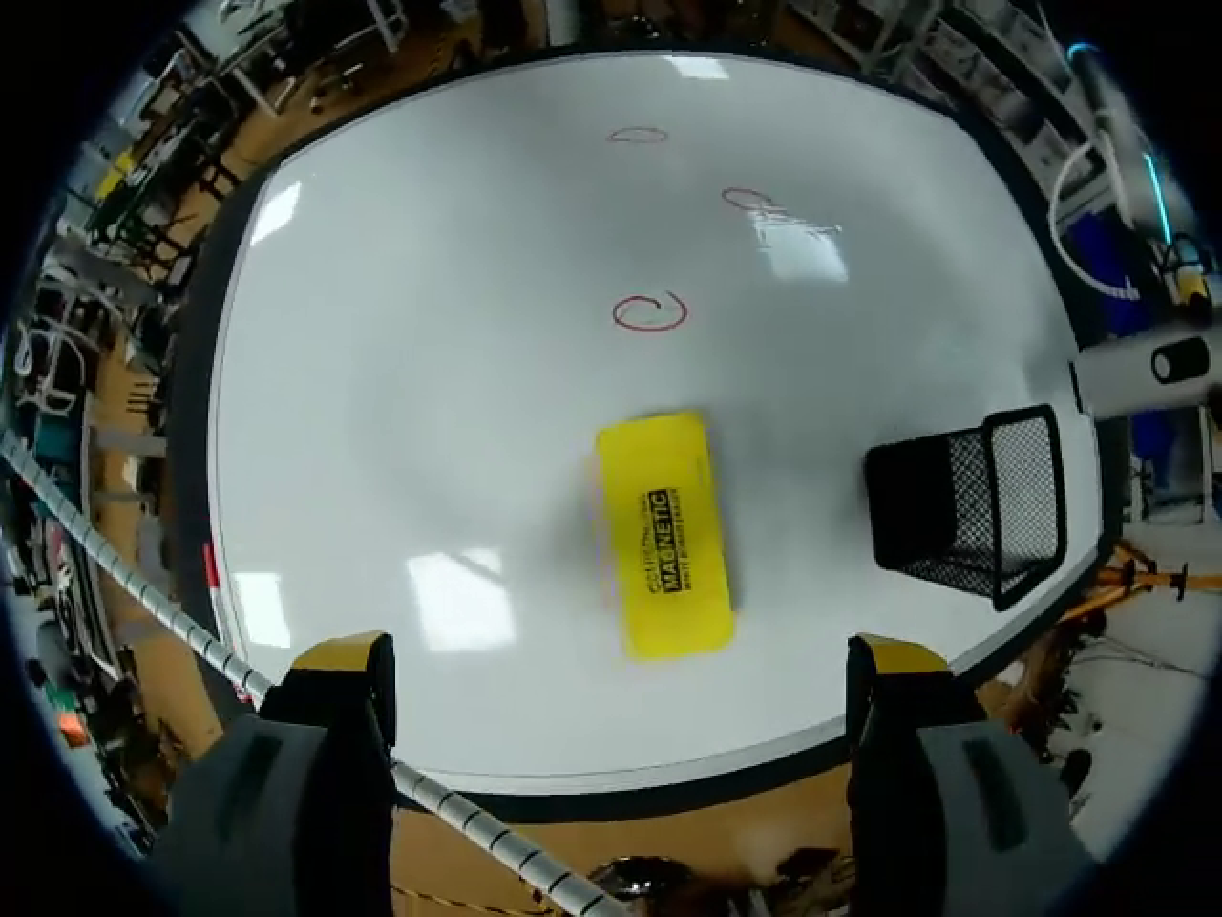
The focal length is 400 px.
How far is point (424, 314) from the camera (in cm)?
20.7
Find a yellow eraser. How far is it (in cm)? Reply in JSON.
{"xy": [655, 469], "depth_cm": 17.3}
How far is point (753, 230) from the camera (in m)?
0.212
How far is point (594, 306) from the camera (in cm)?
20.7
